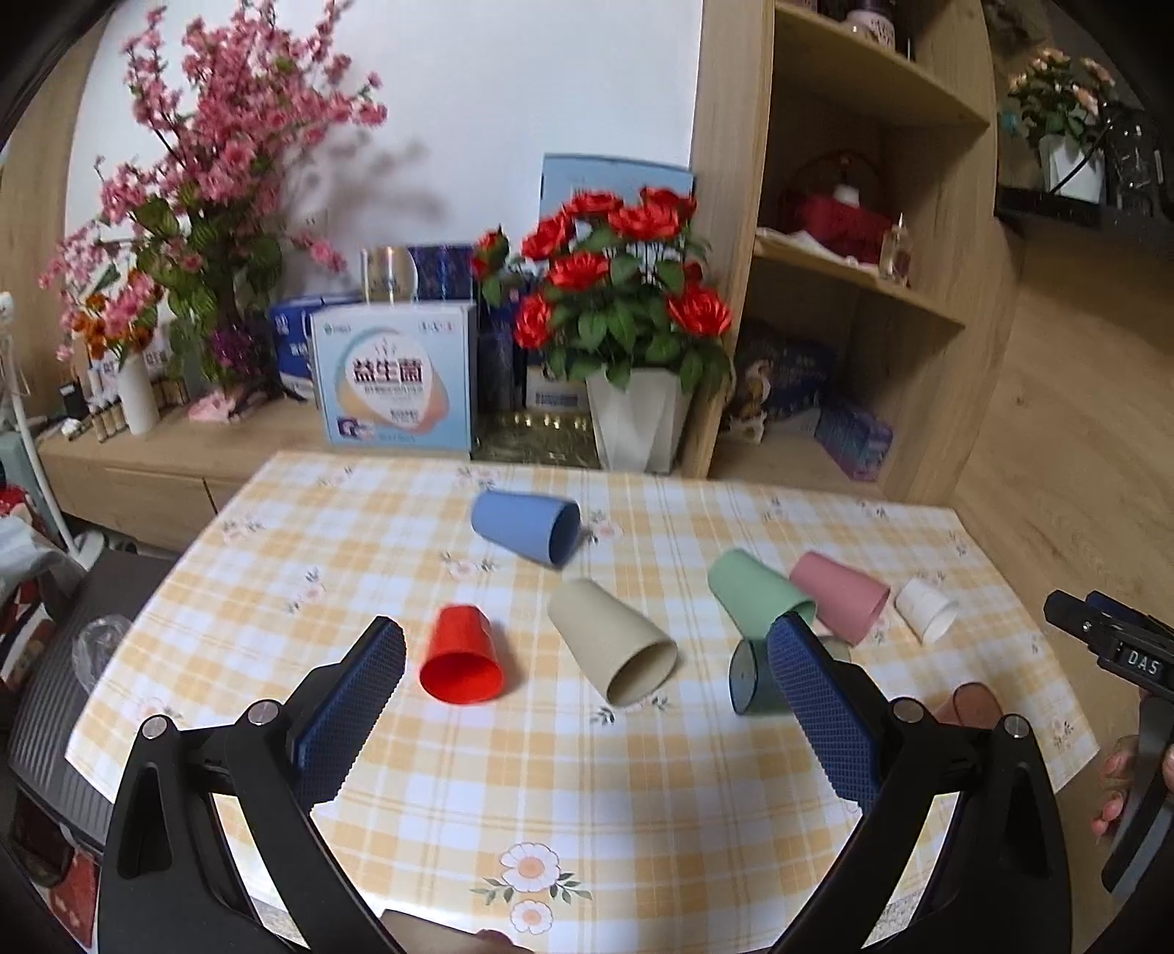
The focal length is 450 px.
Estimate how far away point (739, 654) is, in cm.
34.7
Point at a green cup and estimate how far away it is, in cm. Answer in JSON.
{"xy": [756, 594], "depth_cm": 38.4}
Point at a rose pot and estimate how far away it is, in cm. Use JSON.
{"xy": [637, 425], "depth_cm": 62.3}
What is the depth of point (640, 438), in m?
0.638
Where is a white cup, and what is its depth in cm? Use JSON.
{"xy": [923, 604], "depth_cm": 39.0}
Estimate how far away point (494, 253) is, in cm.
55.6
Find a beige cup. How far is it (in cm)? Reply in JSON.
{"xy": [625, 657], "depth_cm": 30.4}
